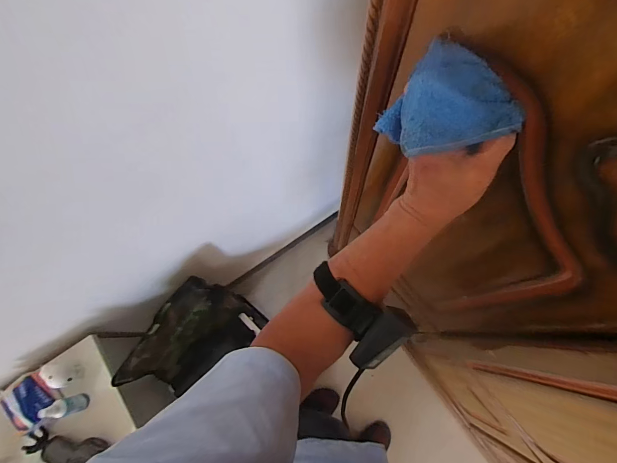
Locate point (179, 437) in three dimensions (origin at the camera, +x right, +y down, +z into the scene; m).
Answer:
(-0.095, 0.152, 0.255)

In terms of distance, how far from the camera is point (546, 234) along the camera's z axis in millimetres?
344

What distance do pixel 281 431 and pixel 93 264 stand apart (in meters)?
0.81

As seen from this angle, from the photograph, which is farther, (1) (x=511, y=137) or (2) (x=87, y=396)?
(2) (x=87, y=396)

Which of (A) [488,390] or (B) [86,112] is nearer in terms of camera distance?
(B) [86,112]

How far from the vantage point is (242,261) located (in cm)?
132.8

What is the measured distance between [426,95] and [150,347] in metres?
0.93

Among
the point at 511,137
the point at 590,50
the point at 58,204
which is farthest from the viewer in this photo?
the point at 58,204

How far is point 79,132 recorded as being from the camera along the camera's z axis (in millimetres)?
726

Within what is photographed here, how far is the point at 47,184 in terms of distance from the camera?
64.7cm

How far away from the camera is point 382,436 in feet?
4.45

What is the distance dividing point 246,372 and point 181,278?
2.748 ft

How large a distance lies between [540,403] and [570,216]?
0.61 meters

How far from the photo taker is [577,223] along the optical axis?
30.3 centimetres

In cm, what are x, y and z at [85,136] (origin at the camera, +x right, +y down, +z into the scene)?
(-47.8, -20.3, 74.1)

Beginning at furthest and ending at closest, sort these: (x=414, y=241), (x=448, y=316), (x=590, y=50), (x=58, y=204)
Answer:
(x=448, y=316) → (x=58, y=204) → (x=414, y=241) → (x=590, y=50)

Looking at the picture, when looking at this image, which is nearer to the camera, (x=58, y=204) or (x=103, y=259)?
(x=58, y=204)

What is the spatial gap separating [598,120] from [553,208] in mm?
99

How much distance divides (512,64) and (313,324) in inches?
11.72

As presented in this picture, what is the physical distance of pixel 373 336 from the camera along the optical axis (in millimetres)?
351

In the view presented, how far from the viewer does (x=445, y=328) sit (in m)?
0.84

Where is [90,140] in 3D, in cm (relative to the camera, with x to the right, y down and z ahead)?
(-47.8, -19.9, 75.7)

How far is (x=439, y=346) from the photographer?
0.99 m
